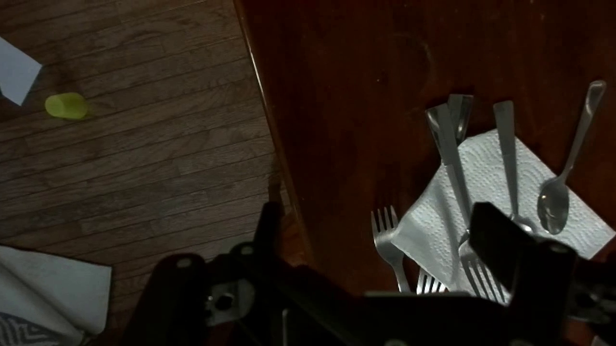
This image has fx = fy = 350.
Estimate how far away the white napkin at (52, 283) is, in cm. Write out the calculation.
True span: about 24.7 cm
Opposite edges: (44, 327), (58, 256)
Span in the image = sqrt((58 - 44)^2 + (327 - 256)^2) = 72 px
Depth = focal length * true span / span in the image = 350 * 24.7 / 72 = 120.1 cm
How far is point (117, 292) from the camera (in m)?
1.225
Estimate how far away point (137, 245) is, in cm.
118.9
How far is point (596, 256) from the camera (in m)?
0.323
